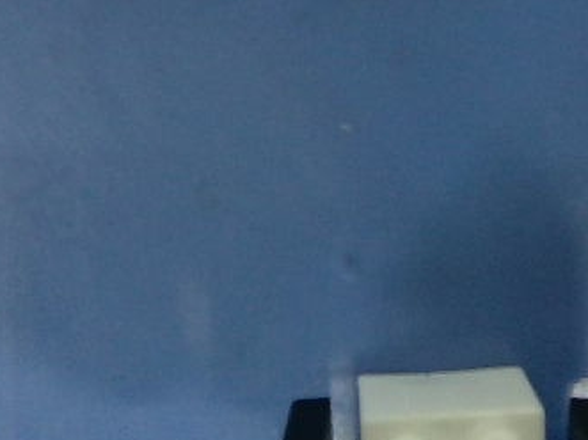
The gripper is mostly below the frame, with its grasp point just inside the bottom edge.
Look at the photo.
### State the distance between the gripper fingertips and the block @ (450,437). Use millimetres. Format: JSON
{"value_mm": 12}

